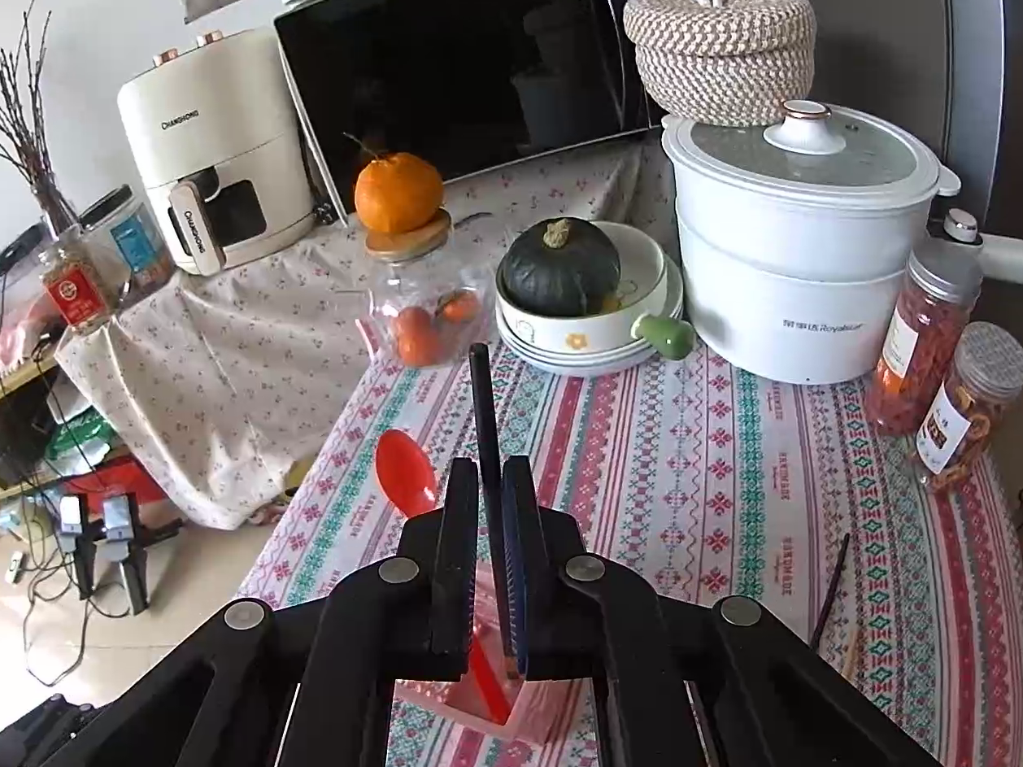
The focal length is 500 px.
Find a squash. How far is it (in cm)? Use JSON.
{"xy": [559, 269], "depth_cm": 39.4}
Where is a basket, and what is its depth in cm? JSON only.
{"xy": [725, 53], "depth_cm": 28.4}
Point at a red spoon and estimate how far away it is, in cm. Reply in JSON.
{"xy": [405, 475], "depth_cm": 22.6}
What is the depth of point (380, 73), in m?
0.445
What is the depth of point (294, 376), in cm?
68.1
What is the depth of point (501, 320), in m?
0.454
